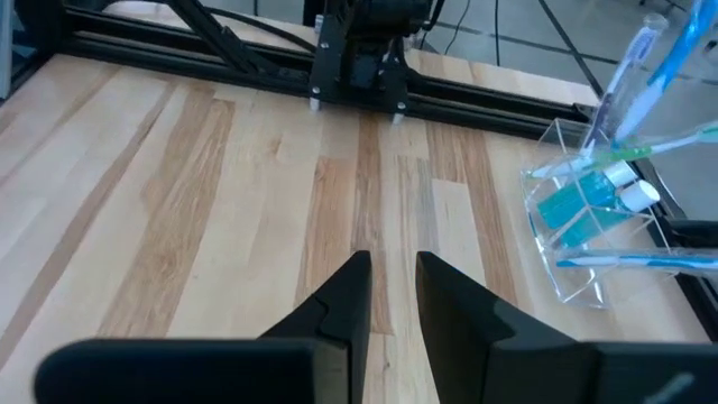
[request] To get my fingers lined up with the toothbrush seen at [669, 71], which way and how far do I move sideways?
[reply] Around 8.8 inches right.
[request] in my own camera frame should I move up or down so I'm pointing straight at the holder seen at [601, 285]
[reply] Move down in the image.
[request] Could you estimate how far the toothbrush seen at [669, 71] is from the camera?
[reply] I'd estimate 10.7 inches.
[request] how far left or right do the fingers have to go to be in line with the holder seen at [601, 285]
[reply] 9.3 inches right, approximately.
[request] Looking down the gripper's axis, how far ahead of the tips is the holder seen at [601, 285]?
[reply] Still 8.6 inches.
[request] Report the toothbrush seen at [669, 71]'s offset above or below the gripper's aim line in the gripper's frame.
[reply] Move 2.1 inches up.
